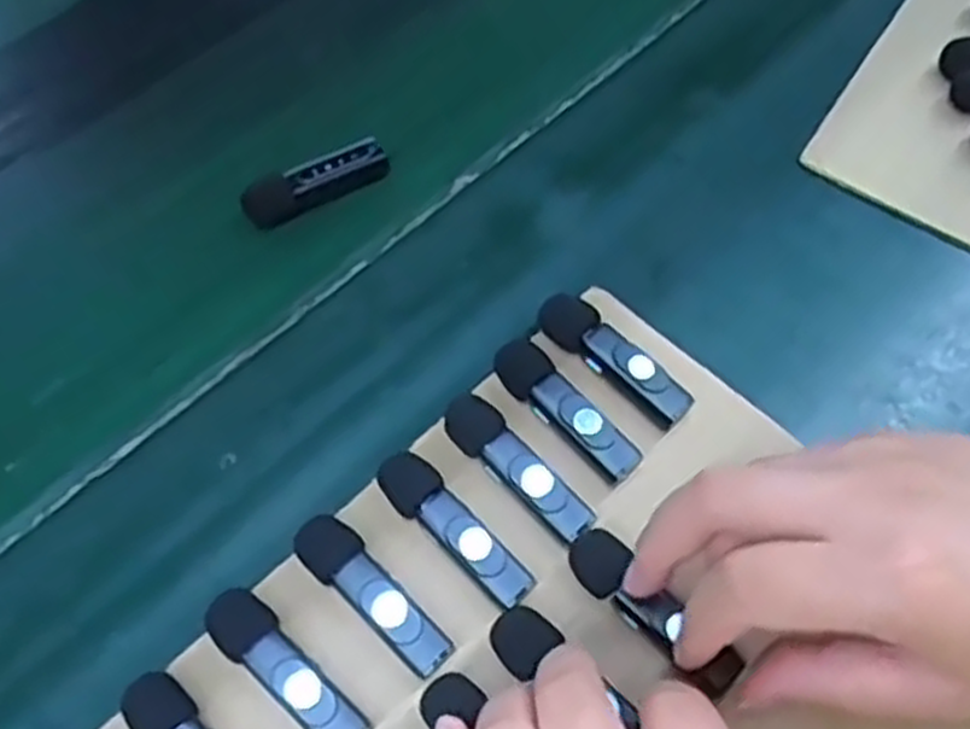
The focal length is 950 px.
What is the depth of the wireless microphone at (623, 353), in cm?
35.7
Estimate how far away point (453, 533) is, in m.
0.319
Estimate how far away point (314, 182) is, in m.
0.405
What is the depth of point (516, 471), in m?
0.330
